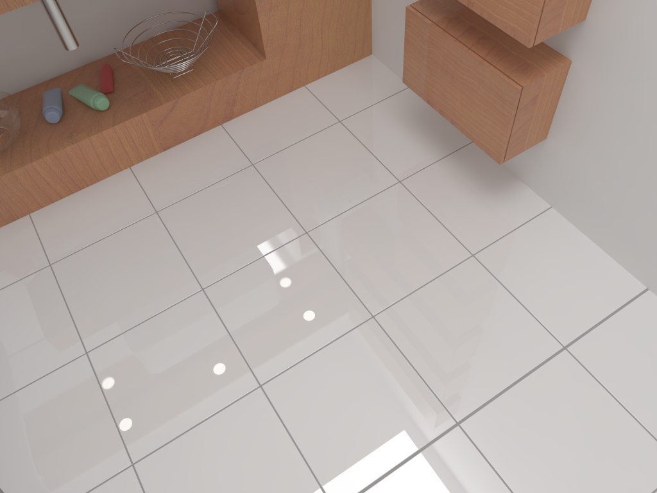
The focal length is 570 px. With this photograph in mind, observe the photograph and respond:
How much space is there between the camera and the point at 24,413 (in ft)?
4.53

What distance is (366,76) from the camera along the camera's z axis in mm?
2028

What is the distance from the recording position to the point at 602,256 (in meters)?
1.53

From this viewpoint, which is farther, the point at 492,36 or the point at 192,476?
the point at 492,36

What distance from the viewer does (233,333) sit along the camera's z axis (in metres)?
1.47

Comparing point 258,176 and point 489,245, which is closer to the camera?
point 489,245

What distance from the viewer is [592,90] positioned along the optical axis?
131 cm

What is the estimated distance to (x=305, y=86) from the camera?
2.02 m

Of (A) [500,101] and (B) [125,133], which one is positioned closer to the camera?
(A) [500,101]

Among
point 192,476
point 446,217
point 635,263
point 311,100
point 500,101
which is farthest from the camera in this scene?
point 311,100

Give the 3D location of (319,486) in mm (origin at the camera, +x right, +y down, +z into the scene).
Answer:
(-19, 522, 1237)

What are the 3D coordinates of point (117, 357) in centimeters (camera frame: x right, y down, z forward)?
(-54, 28, 145)

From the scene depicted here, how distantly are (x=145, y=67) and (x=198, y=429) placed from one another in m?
1.06

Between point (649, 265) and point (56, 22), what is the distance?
65.4 inches

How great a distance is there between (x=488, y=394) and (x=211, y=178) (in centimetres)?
104

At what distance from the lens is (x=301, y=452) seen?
1282 mm

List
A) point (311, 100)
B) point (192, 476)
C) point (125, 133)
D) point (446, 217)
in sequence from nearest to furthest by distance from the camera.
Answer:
point (192, 476) < point (446, 217) < point (125, 133) < point (311, 100)

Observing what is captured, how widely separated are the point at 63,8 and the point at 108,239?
2.41 ft

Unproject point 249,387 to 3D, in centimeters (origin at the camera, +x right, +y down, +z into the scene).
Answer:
(-19, 34, 138)

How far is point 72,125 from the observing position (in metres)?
1.73

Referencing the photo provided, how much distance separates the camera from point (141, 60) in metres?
1.80

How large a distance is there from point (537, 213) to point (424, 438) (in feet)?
2.41

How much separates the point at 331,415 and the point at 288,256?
0.47m
